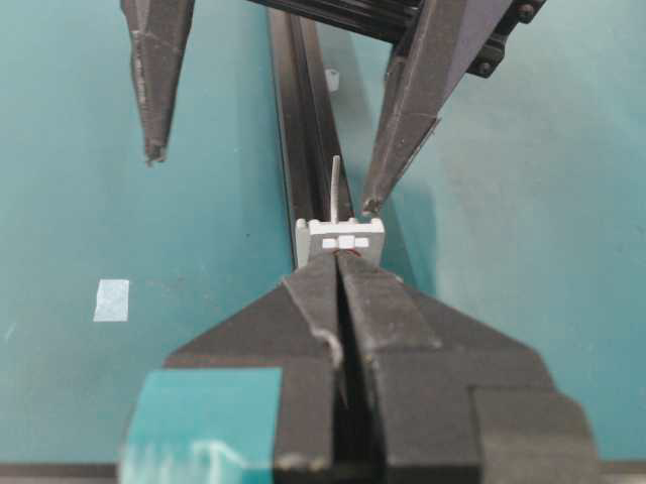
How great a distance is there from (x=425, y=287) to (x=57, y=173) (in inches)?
5.92

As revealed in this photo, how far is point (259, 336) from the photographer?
0.296ft

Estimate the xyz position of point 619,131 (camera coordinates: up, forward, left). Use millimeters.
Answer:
(57, 313, -144)

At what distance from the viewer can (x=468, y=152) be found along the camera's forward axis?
29.3cm

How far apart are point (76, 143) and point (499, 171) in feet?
0.591

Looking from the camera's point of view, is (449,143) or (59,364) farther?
(449,143)

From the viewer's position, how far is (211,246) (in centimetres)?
24.1

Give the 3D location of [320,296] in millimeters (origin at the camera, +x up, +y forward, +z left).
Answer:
(-8, 111, 0)

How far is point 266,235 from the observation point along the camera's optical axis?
0.812 ft

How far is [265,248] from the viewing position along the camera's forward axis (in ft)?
0.797

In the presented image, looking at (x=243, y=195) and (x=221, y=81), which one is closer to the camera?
(x=243, y=195)

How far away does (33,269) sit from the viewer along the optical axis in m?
0.227

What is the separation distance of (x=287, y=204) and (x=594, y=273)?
121 mm

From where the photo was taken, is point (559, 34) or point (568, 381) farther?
point (559, 34)

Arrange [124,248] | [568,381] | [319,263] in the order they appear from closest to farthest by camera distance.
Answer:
[319,263]
[568,381]
[124,248]

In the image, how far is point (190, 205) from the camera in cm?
25.4

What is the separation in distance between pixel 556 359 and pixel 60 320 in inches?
6.53

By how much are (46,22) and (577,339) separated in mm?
290

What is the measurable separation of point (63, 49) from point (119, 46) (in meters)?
0.026

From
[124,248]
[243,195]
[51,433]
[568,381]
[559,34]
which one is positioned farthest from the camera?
[559,34]

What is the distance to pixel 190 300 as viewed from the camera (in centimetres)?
22.4

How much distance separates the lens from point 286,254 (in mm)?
242

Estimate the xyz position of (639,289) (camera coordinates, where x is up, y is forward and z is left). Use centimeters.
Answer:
(-1.5, 24.6, -12.0)
